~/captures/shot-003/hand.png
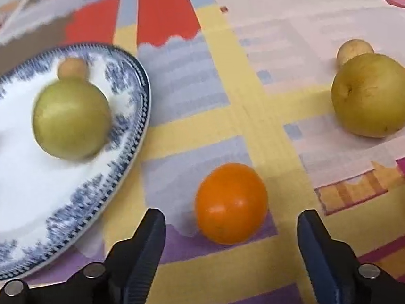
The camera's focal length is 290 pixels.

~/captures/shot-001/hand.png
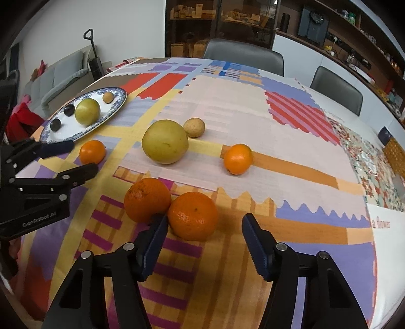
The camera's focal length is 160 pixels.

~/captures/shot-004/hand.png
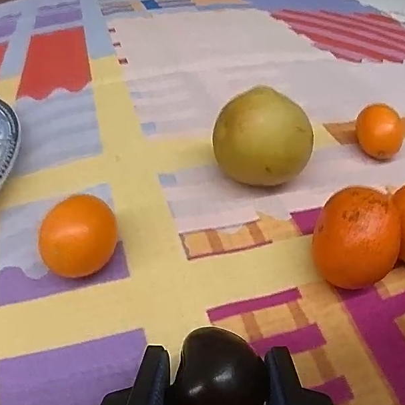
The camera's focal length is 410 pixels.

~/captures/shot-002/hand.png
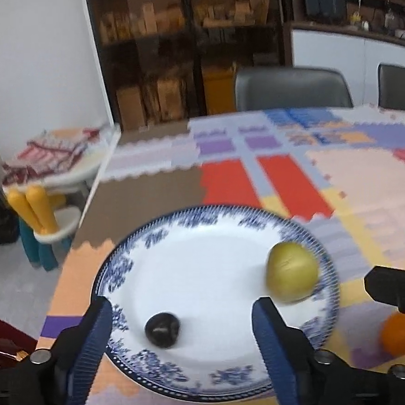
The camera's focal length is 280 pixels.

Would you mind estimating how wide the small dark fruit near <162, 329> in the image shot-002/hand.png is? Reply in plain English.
Somewhere near 2.6 centimetres.
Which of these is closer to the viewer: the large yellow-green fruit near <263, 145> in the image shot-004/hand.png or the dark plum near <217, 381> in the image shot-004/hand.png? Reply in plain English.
Closer: the dark plum
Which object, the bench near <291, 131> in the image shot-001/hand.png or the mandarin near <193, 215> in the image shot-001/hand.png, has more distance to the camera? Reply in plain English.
I think the bench.
